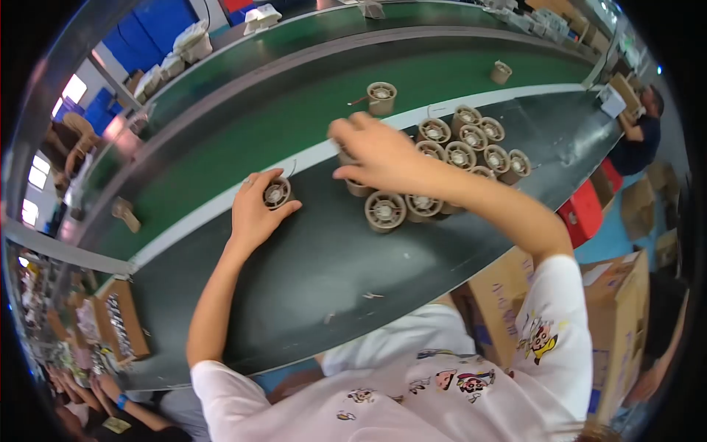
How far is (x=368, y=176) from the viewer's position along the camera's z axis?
0.249 meters

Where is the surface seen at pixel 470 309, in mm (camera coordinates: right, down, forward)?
(350, 231, 561)

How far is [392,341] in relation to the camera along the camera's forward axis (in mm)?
397

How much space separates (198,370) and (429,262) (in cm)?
40.4

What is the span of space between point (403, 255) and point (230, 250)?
26.8cm

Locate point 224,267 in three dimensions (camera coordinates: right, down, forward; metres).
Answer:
(-0.179, 0.054, 0.286)

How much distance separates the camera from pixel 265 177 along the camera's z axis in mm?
311

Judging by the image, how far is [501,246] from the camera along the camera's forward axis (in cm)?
34.8

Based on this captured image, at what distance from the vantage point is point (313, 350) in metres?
0.325

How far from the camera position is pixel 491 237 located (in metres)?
0.351

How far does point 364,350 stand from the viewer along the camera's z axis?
40.2cm

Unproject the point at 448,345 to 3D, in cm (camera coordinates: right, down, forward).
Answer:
(18.8, 21.9, 36.0)

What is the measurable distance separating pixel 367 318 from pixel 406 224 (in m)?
0.166

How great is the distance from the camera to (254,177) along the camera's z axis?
31.3 cm

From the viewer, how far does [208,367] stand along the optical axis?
23.5cm
